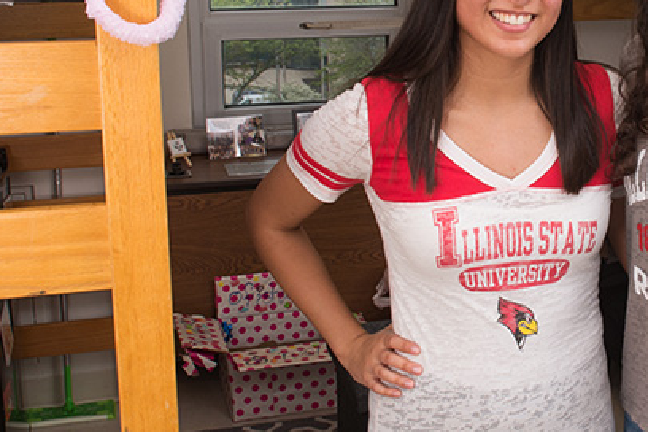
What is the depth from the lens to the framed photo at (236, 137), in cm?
373.0
